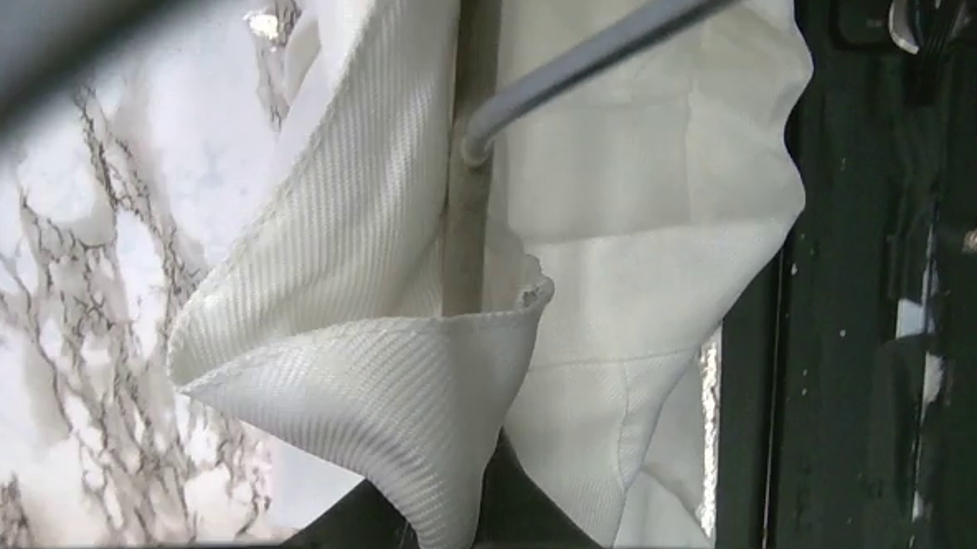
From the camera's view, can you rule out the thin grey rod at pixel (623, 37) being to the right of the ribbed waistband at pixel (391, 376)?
No
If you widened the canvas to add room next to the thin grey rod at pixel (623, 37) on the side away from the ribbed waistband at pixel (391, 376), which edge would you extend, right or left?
Right
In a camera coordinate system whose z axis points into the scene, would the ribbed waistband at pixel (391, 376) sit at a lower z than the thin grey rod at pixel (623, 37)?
Yes
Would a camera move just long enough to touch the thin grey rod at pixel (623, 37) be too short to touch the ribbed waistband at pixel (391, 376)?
No
